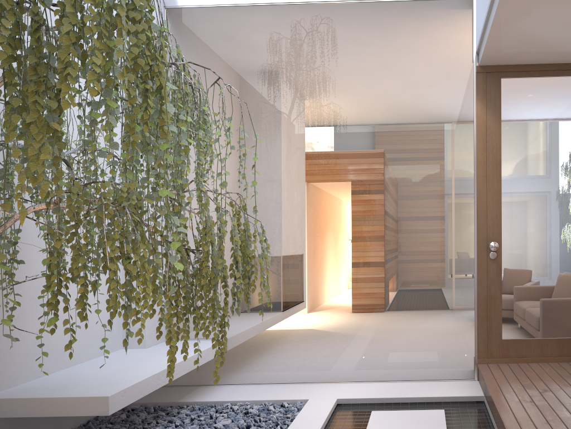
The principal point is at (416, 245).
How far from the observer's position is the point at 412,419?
3.07 m

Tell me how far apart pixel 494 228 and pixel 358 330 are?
1403 millimetres

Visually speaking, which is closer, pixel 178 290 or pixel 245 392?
pixel 178 290

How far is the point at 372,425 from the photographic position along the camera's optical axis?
298 centimetres

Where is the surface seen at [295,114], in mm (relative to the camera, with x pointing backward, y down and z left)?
(-3900, -1092, 1033)

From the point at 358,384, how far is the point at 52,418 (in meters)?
2.03

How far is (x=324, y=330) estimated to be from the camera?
391cm

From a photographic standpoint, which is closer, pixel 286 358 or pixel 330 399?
pixel 330 399

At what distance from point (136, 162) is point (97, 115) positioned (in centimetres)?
45

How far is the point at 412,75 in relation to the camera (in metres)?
3.89

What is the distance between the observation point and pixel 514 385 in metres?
3.28

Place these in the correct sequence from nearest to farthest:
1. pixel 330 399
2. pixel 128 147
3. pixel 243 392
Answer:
pixel 128 147 → pixel 330 399 → pixel 243 392

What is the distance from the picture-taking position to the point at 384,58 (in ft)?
12.8

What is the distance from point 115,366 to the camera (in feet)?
10.2

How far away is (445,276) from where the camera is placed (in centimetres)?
389

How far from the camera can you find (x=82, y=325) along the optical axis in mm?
3217

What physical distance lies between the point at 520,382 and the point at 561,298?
88 centimetres

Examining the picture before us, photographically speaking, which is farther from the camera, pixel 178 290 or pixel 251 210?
pixel 251 210

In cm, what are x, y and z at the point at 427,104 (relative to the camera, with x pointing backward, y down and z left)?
(-388, -118, -6)

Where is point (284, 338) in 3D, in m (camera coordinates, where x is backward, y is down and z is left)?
(-3.92, 0.77, 1.09)

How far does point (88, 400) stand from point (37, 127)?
1939 millimetres

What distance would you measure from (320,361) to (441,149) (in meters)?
2.01

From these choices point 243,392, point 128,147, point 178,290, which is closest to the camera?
point 128,147
